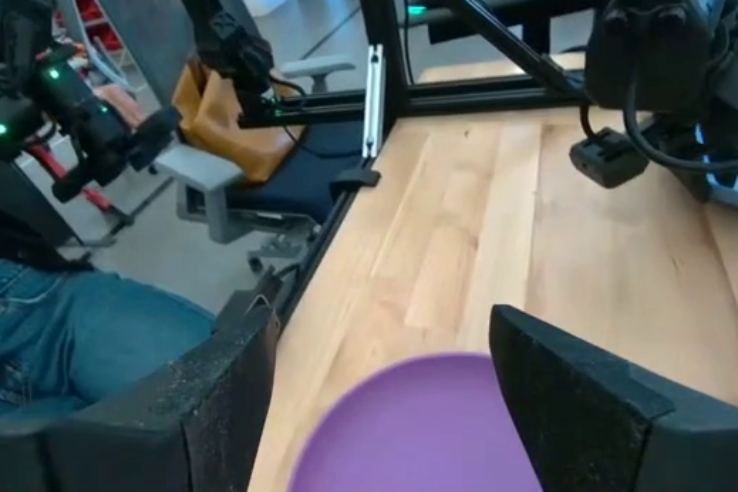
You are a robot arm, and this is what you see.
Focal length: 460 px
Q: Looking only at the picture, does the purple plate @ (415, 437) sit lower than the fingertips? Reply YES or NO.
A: YES
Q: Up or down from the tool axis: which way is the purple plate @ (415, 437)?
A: down
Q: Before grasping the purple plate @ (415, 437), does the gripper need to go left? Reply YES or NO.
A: NO
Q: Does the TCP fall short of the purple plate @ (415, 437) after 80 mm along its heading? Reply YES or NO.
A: YES
